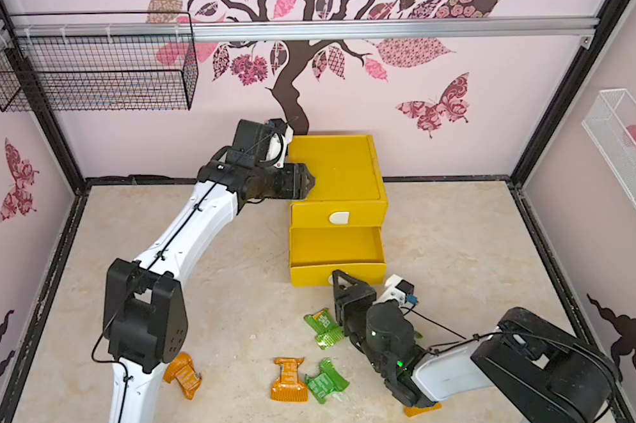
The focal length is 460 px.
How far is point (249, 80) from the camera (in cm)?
108.0
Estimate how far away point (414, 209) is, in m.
1.178
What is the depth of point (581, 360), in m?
0.501
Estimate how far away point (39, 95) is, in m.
1.038
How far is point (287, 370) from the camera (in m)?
0.889
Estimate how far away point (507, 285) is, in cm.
102.7
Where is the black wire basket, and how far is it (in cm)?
(25, 73), 99.7 cm
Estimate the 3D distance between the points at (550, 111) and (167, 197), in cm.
95.4
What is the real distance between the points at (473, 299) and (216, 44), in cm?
78.8
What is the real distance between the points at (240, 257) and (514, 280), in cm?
62.0
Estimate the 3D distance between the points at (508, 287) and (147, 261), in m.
0.816
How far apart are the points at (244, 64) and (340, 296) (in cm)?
56.5
